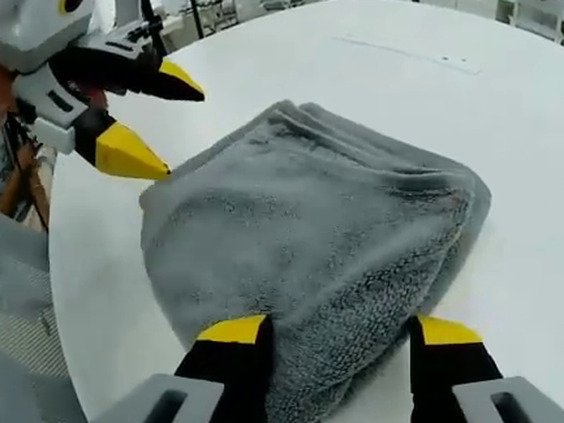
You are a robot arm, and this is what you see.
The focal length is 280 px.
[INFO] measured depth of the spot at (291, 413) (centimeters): 9.0
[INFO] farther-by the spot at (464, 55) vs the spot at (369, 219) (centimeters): 19.9
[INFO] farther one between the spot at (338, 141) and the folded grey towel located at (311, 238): spot at (338, 141)
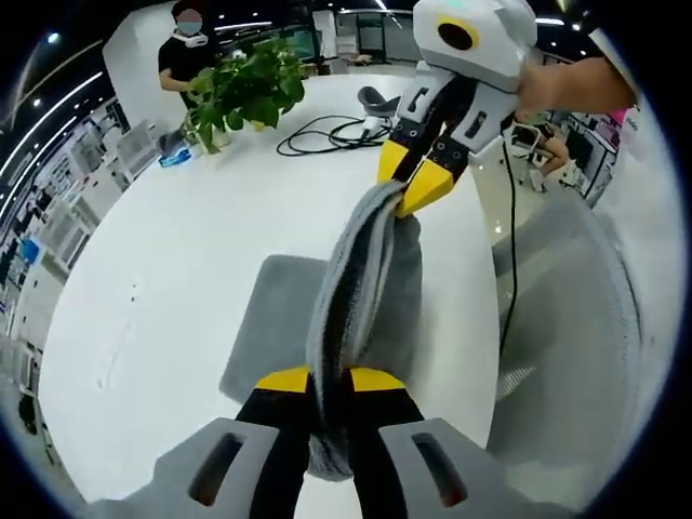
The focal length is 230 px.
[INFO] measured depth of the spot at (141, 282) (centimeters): 32.8
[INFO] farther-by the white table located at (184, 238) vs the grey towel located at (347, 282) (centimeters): 26.0
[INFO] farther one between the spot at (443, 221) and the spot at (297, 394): spot at (443, 221)
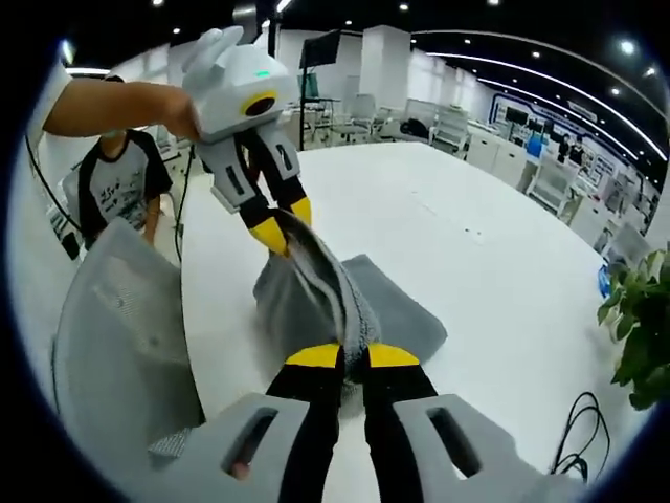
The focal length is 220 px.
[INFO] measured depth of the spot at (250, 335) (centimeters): 26.3
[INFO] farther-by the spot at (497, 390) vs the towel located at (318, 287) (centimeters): 4.8
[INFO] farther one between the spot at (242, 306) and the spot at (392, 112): spot at (392, 112)
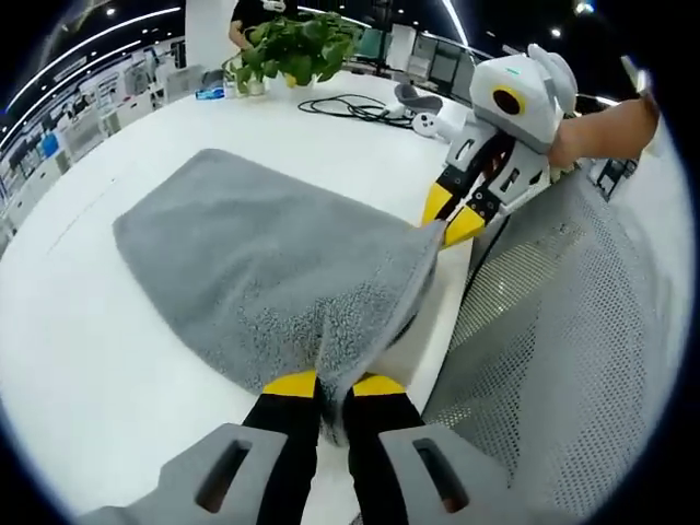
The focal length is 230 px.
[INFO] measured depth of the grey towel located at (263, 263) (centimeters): 18.4
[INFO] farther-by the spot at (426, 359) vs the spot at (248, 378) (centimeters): 3.6
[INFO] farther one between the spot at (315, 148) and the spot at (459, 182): spot at (315, 148)
